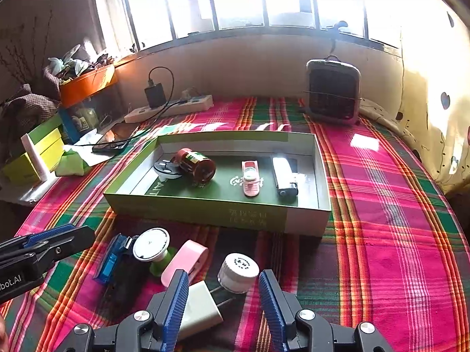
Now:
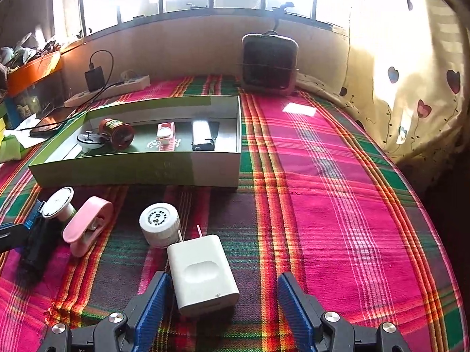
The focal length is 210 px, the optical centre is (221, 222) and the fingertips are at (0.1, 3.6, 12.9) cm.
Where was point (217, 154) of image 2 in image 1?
[312, 211]
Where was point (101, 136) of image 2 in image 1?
[178, 165]
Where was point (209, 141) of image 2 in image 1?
[293, 185]
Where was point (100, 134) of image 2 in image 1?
[178, 163]
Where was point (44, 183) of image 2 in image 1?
[119, 210]
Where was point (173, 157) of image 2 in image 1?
[269, 209]
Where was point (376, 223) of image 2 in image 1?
[430, 271]
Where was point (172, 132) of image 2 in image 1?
[257, 173]
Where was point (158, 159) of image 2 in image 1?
[253, 209]
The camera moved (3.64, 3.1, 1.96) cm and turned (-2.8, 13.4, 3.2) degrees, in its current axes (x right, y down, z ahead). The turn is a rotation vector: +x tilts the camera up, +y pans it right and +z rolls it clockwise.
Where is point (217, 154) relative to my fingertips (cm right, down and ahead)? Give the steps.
In image 1: (312, 211)
Lens distortion: small
Without the rotation = (312, 211) rotated by (2.8, -13.4, -3.2) degrees = (257, 198)
Shift in y = 198 - 154 = 44 px
Pixels from centre = 198 - 222 = -24 px
Depth = (focal length * move down - pixels from centre * move ahead) / shift = (210 * 3.1 - (-24) * 1.96) / 44 = (651 - (-47.04)) / 44 = 698.04 / 44 = 15.9 cm
Right of the camera ≈ -0.3 cm
Down from the camera ≈ -5.4 cm
Offset = (right, down, depth) - fingertips = (-0.3, -5.4, 15.9) - (0.1, 3.6, 12.9) = (-0.4, -9.0, 3.0) cm
Between the fingers? no
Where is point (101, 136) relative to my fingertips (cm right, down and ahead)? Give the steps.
In image 1: (178, 165)
Lens distortion: too large to triangulate
Depth ≈ 22.2 cm
Right of the camera ≈ -15.6 cm
Down from the camera ≈ -11.3 cm
Offset = (right, down, depth) - fingertips = (-15.6, -11.3, 22.2) - (0.1, 3.6, 12.9) = (-15.7, -14.9, 9.3) cm
Between the fingers? no
